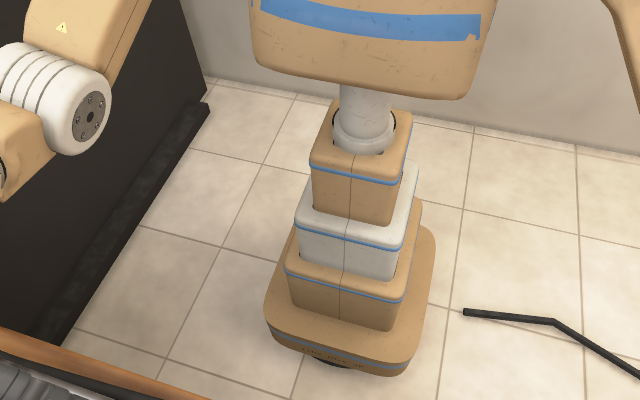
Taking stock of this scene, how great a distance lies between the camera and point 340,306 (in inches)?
48.37

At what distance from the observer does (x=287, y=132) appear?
2064 millimetres

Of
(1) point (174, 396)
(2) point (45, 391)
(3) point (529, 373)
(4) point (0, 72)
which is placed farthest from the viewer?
(3) point (529, 373)

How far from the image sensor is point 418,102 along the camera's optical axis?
2039mm

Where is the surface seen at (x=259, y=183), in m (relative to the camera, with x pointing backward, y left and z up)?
(-1.890, 0.268, 0.073)

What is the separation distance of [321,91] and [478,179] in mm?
878

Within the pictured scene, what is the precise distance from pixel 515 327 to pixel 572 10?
44.72 inches

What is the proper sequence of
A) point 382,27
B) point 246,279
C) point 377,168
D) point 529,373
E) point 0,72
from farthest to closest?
point 246,279 > point 529,373 > point 377,168 > point 382,27 > point 0,72

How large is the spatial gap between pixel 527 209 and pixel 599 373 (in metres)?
0.649

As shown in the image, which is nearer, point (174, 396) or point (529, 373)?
point (174, 396)

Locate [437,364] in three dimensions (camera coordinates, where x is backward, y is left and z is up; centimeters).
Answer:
(-142.7, -39.3, -55.0)

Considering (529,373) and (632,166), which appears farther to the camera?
(632,166)

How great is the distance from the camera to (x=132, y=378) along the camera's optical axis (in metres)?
0.722

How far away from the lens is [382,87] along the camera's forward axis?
2.014 feet

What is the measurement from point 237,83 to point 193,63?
27.4 centimetres

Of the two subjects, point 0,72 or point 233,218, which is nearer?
point 0,72

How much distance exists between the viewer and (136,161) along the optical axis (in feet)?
5.976

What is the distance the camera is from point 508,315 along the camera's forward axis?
149.0cm

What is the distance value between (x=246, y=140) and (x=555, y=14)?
135.7 centimetres

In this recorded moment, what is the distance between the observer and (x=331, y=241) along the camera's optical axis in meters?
1.009

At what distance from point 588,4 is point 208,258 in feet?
5.435

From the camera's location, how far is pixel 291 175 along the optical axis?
191.1 cm

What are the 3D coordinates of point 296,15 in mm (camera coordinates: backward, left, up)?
(-569, 31, 246)
